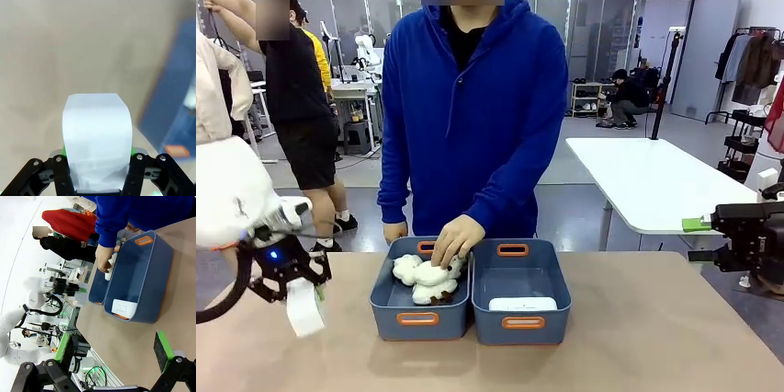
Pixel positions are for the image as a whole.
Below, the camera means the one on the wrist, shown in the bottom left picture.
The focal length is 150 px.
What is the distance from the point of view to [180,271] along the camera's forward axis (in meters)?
0.370

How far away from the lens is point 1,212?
3693mm

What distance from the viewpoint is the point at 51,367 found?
9.5 cm

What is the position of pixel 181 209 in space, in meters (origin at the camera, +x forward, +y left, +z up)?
(0.460, -0.327, 0.343)

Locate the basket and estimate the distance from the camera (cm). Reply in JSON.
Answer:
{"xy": [150, 274], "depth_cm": 36.7}

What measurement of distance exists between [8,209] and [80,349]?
4.895 metres

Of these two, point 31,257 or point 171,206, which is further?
point 31,257

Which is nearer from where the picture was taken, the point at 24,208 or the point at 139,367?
the point at 139,367

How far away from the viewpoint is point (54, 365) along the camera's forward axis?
0.097 m

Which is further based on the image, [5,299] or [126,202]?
[5,299]

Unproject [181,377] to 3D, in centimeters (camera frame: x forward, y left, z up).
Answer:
(8.3, -6.0, -6.1)

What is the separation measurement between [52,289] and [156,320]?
55.3 cm

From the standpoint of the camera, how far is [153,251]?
0.362m

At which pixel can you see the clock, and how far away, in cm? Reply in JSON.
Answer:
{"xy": [124, 307], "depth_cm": 43.8}

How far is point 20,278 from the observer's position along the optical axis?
4.231 m

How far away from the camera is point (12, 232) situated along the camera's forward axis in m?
3.975

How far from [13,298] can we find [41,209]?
10.190ft

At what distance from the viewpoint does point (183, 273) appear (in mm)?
357

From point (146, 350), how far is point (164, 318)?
11.2 centimetres
